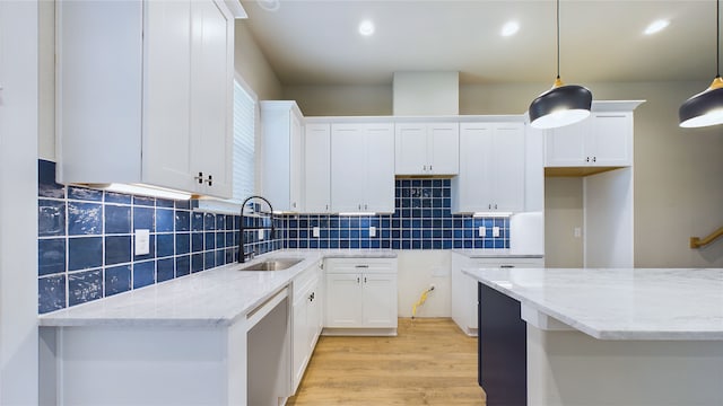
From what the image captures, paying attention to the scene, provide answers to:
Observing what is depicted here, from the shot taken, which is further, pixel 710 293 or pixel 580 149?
pixel 580 149

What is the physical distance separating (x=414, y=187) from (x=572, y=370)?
283 centimetres

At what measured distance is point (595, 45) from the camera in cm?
320

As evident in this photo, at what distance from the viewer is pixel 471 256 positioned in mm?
3312

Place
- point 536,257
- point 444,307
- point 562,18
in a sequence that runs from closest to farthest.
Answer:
point 562,18 → point 536,257 → point 444,307

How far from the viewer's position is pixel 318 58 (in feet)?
11.2

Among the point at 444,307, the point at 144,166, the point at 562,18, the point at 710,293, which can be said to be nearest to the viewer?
the point at 144,166

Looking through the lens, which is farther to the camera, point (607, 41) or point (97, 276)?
point (607, 41)

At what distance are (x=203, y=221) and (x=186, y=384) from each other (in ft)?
3.92

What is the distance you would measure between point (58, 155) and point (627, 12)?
3988 millimetres

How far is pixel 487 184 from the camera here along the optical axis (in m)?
3.58

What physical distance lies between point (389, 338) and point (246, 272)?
1848 mm

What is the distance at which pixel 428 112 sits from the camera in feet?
12.1

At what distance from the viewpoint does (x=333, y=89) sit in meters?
4.11

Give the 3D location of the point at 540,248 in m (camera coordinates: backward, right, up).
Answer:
(-3.32, 1.90, -0.48)

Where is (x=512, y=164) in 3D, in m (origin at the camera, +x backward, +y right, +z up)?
(-3.57, 1.71, 0.44)

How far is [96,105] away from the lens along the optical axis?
3.71ft

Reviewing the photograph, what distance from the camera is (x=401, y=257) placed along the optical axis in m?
3.93

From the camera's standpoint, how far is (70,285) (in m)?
1.17

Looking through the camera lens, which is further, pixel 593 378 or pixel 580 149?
pixel 580 149

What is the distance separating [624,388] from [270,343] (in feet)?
5.82

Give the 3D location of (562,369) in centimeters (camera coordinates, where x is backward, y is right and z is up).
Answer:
(-126, 80, -67)

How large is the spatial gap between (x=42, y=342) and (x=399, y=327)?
3082 millimetres
